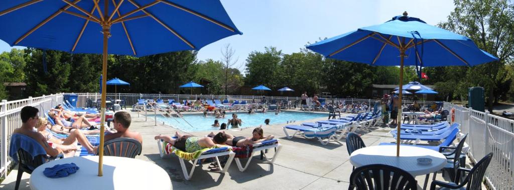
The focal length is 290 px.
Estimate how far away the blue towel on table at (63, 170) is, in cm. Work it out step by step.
Opposite edges: (43, 173), (79, 168)
True span ≈ 29.2 cm
Span in pixels = √((79 - 43)² + (173 - 168)²) = 36 px
Depth = focal length · true span / span in pixels = 290 · 29.2 / 36 = 235.2 cm
